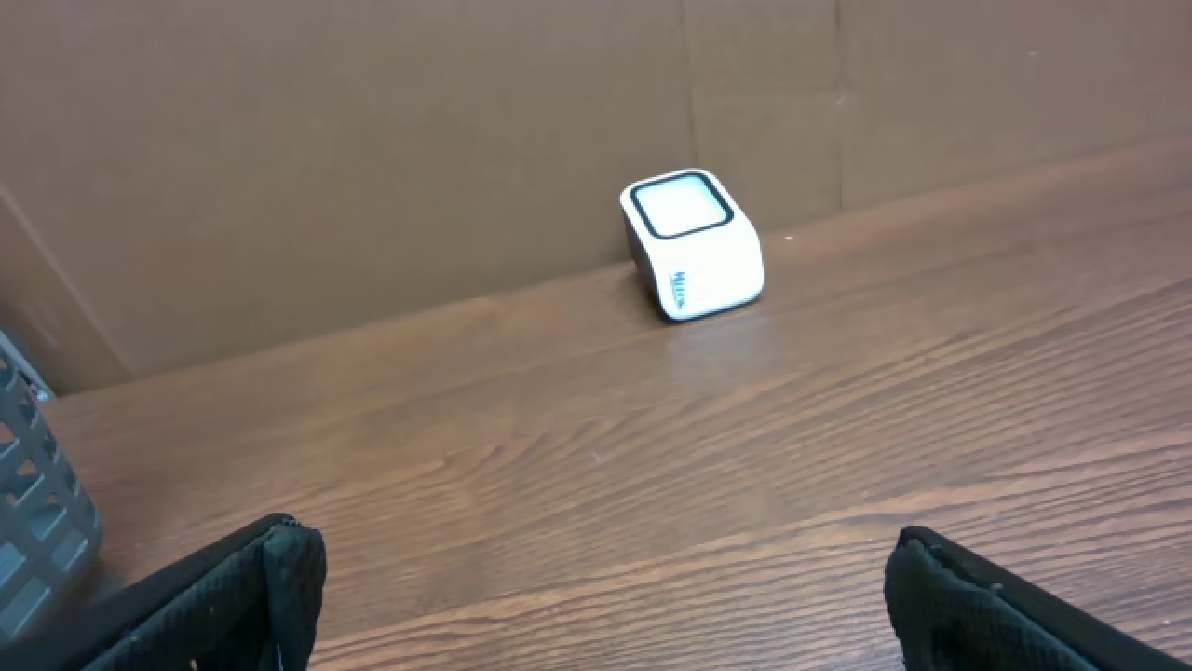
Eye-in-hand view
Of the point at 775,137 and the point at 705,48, the point at 705,48 is higher.
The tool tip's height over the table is 17.2 cm.
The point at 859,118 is 8.9 cm above the table.
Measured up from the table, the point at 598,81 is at 17.5 cm.
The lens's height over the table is 24.7 cm.
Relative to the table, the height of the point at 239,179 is 16.1 cm.
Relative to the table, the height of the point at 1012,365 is 0.0 cm.
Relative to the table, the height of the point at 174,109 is 23.2 cm.
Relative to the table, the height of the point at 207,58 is 26.5 cm.
